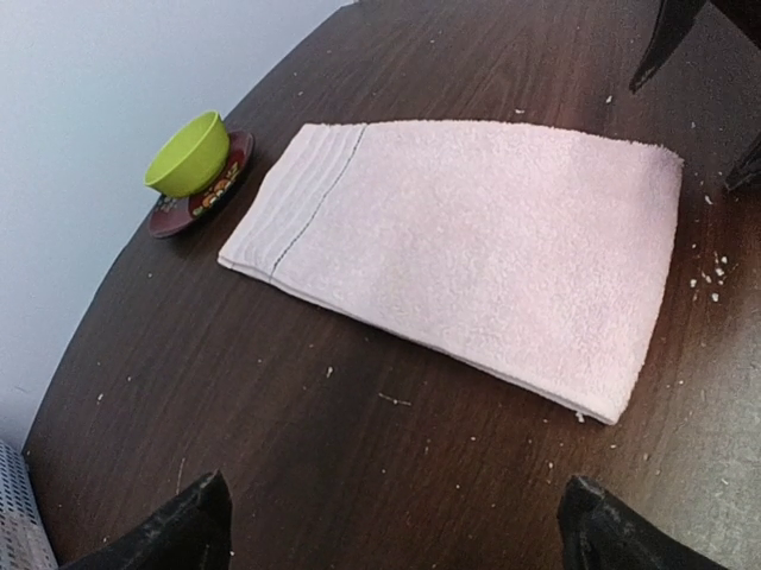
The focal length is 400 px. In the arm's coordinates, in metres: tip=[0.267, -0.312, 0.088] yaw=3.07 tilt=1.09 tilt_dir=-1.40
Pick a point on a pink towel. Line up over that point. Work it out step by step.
Pink towel: at (505, 246)
Going straight down, the gripper lands at: (470, 516)
Error right in the picture ≈ 0.034 m
Error up in the picture ≈ 0.123 m
Picture right, in the arm's axes = (cos(yaw), sin(yaw)) = (cos(3.07), sin(3.07)) = (-0.997, 0.072)
Picture up, in the arm's axes = (-sin(yaw), cos(yaw)) = (-0.072, -0.997)
Move = error right × picture right + error up × picture up = 0.034 × (-0.997, 0.072) + 0.123 × (-0.072, -0.997) = (-0.043, -0.120) m
New position = tip + move = (0.267, -0.312) + (-0.043, -0.120) = (0.224, -0.432) m
Distance to move = √((-0.043)² + (-0.120)²) = 0.127 m
Lined up before moving (within 0.02 m)? 0.127 ≥ 0.02, so no
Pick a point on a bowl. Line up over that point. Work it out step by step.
Bowl: at (194, 154)
Going straight down, the gripper lands at: (470, 516)
Error right in the picture ≈ -0.221 m
Error up in the picture ≈ 0.304 m
Picture right, in the arm's axes = (cos(yaw), sin(yaw)) = (cos(3.07), sin(3.07)) = (-0.997, 0.072)
Picture up, in the arm's axes = (-sin(yaw), cos(yaw)) = (-0.072, -0.997)
Move = error right × picture right + error up × picture up = -0.221 × (-0.997, 0.072) + 0.304 × (-0.072, -0.997) = (0.198, -0.319) m
New position = tip + move = (0.267, -0.312) + (0.198, -0.319) = (0.465, -0.631) m
Distance to move = √(0.198² + (-0.319)²) = 0.375 m
Lined up before moving (within 0.02 m)? 0.375 ≥ 0.02, so no
